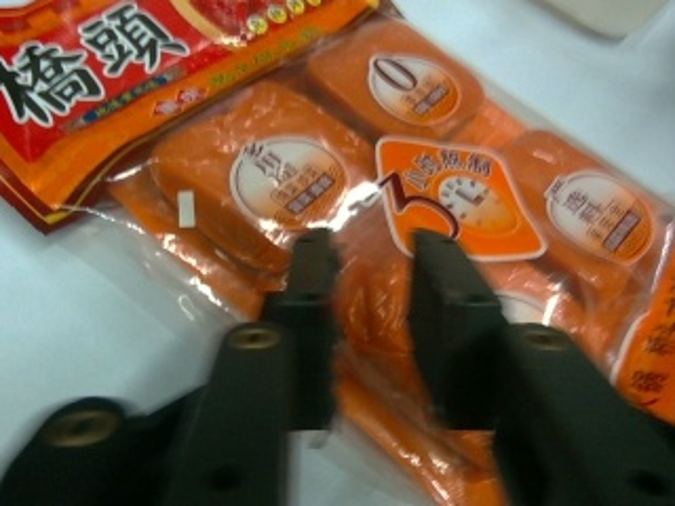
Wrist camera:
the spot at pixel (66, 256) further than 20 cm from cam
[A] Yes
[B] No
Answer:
B
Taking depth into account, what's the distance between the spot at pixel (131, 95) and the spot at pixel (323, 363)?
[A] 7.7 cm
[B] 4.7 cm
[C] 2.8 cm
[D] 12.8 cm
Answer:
D
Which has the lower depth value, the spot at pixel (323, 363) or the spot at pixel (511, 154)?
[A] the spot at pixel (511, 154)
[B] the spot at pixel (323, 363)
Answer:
B
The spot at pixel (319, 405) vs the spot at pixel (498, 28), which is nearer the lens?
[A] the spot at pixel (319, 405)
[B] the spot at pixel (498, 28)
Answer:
A
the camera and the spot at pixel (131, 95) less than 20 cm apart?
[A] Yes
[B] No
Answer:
A
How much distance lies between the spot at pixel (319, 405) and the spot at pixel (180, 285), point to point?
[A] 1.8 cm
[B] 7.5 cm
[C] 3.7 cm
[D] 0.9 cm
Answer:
B
